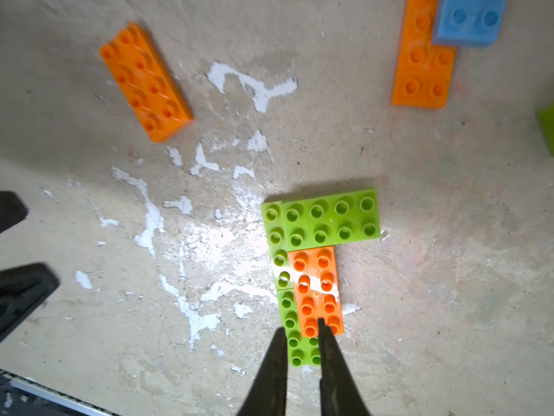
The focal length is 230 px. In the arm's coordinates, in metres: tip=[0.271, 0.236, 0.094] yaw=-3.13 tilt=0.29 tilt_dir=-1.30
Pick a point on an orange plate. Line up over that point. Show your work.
Orange plate: pixel (313, 263)
Going straight down, the gripper lands at: (310, 266)
Offset right in the image ≈ 0.002 m
Offset up in the image ≈ 0.002 m
Image right, in the arm's axes = (cos(yaw), sin(yaw)) = (cos(-3.13), sin(-3.13)) = (-1.000, -0.012)
Image up, in the arm's axes = (-sin(yaw), cos(yaw)) = (0.012, -1.000)
Move = offset right × image right + offset up × image up = 0.002 × (-1.000, -0.012) + 0.002 × (0.012, -1.000) = (-0.002, -0.002) m
New position = tip + move = (0.271, 0.236) + (-0.002, -0.002) = (0.269, 0.234) m
Distance to move = √((-0.002)² + (-0.002)²) = 0.003 m
Lined up before moving (within 0.02 m)? 0.003 < 0.02, so yes
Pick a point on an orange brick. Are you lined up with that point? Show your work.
Orange brick: pixel (133, 59)
Going straight down, the gripper lands at: (310, 266)
Offset right in the image ≈ -0.119 m
Offset up in the image ≈ 0.127 m
Image right, in the arm's axes = (cos(yaw), sin(yaw)) = (cos(-3.13), sin(-3.13)) = (-1.000, -0.012)
Image up, in the arm's axes = (-sin(yaw), cos(yaw)) = (0.012, -1.000)
Move = offset right × image right + offset up × image up = -0.119 × (-1.000, -0.012) + 0.127 × (0.012, -1.000) = (0.121, -0.126) m
New position = tip + move = (0.271, 0.236) + (0.121, -0.126) = (0.392, 0.110) m
Distance to move = √(0.121² + (-0.126)²) = 0.175 m
Lined up (within 0.02 m)? 0.175 ≥ 0.02, so no
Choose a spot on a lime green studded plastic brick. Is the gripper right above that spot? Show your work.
Lime green studded plastic brick: pixel (331, 220)
Going straight down, the gripper lands at: (310, 266)
Offset right in the image ≈ 0.013 m
Offset up in the image ≈ 0.032 m
Image right, in the arm's axes = (cos(yaw), sin(yaw)) = (cos(-3.13), sin(-3.13)) = (-1.000, -0.012)
Image up, in the arm's axes = (-sin(yaw), cos(yaw)) = (0.012, -1.000)
Move = offset right × image right + offset up × image up = 0.013 × (-1.000, -0.012) + 0.032 × (0.012, -1.000) = (-0.013, -0.032) m
New position = tip + move = (0.271, 0.236) + (-0.013, -0.032) = (0.258, 0.204) m
Distance to move = √((-0.013)² + (-0.032)²) = 0.035 m
Lined up (within 0.02 m)? 0.035 ≥ 0.02, so no
